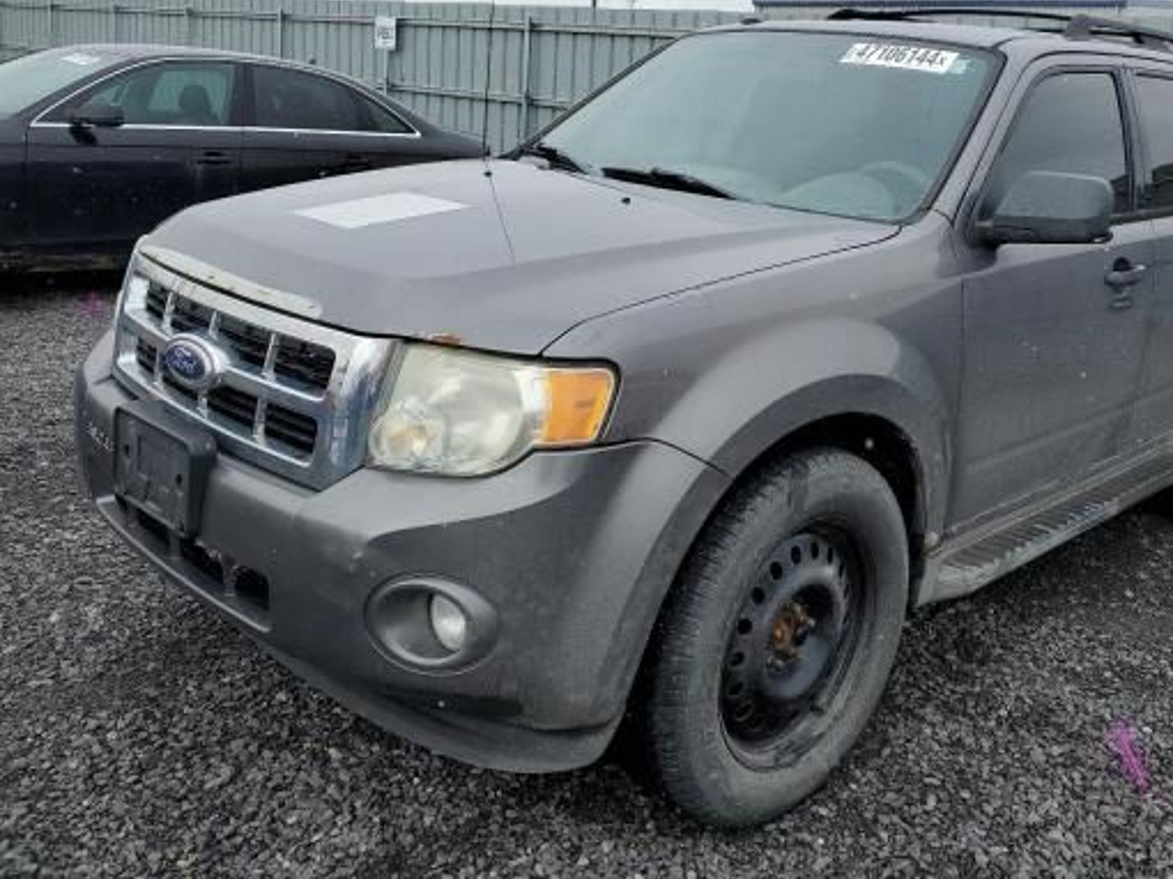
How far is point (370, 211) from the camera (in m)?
2.613
